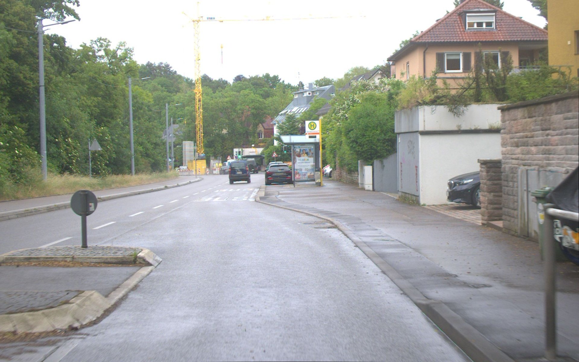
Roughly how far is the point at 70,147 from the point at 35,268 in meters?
48.6

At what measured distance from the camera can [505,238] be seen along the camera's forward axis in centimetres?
1856

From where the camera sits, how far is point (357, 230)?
21.8m

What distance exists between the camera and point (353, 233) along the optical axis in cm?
2153

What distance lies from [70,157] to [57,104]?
473 cm

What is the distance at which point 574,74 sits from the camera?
36.2 meters

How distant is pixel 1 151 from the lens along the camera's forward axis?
134ft

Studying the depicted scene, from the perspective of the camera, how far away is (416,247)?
1750 centimetres

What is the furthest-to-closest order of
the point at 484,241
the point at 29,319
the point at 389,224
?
the point at 389,224 → the point at 484,241 → the point at 29,319

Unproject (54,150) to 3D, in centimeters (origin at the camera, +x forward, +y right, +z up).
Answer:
(5206, -1173, 137)

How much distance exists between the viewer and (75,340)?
8728mm

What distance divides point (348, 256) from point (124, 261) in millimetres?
3657

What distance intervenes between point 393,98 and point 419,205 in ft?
76.0

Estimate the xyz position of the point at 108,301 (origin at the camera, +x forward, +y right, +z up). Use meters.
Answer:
(10.62, -1.84, -1.27)

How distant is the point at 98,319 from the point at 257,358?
227 centimetres

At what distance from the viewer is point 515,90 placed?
102 ft

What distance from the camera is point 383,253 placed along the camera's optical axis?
16.5 m

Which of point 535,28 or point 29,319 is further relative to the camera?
point 535,28

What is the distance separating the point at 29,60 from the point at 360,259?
4901 cm

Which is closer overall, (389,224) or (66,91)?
(389,224)

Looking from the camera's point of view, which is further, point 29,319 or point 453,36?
point 453,36

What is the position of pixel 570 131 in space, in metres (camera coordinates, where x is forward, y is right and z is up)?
(15.86, 4.34, 0.70)

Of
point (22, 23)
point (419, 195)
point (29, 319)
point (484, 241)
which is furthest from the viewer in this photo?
point (22, 23)
